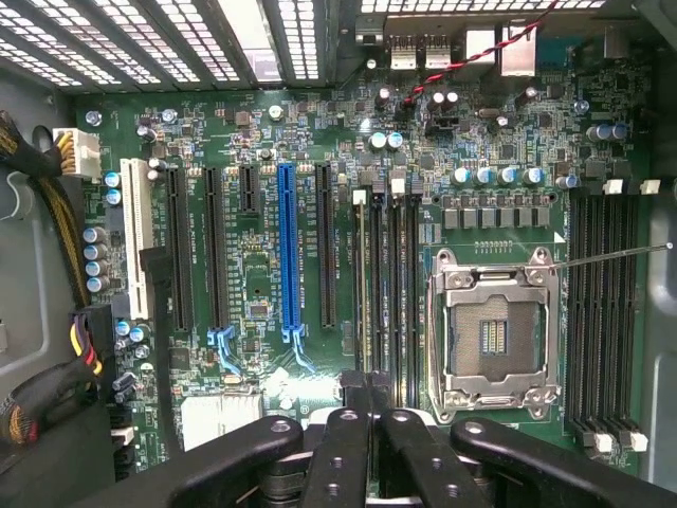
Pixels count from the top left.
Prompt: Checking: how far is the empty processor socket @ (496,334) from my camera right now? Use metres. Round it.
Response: 0.24

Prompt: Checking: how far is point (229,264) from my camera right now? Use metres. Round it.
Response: 0.24

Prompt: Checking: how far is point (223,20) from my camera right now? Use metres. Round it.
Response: 0.15

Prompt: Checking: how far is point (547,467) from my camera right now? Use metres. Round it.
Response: 0.08

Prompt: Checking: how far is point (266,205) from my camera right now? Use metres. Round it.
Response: 0.24

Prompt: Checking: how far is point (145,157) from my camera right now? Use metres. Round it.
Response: 0.23

